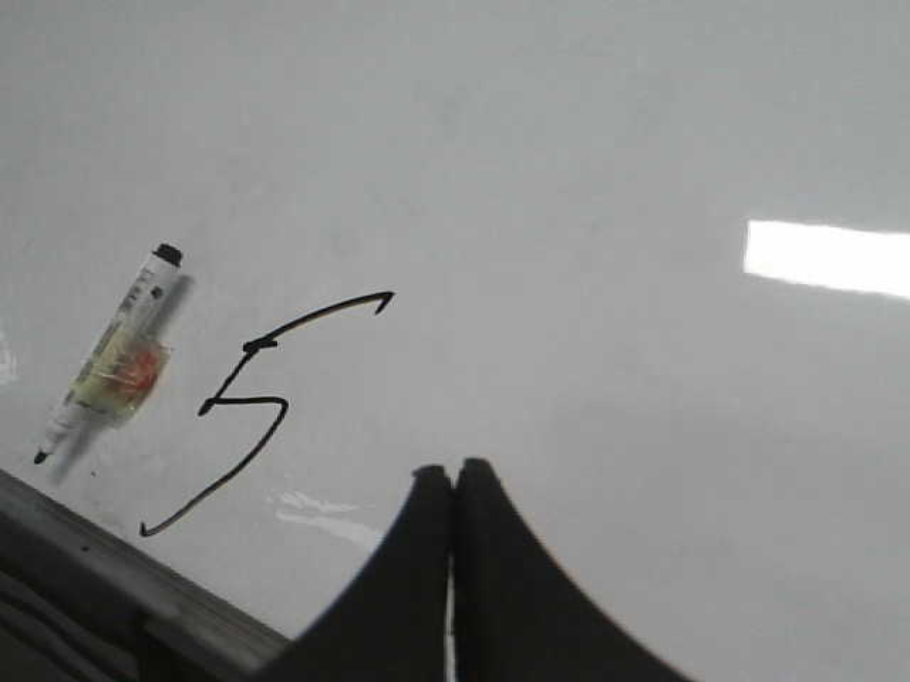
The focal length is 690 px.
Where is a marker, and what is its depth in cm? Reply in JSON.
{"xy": [90, 391], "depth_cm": 36.2}
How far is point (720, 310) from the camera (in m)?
0.260
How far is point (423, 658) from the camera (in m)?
0.064
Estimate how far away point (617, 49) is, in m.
0.318
